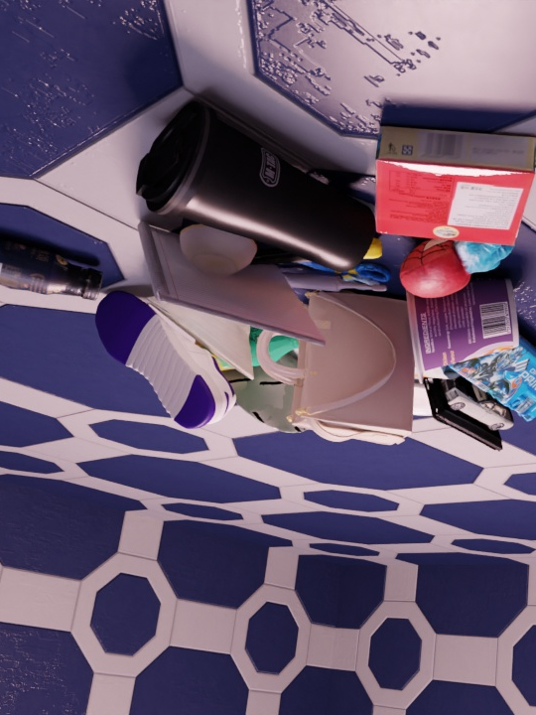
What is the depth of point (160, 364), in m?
1.219
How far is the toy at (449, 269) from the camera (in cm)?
99.9
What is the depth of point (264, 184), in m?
0.812
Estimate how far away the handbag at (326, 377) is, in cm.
115.0
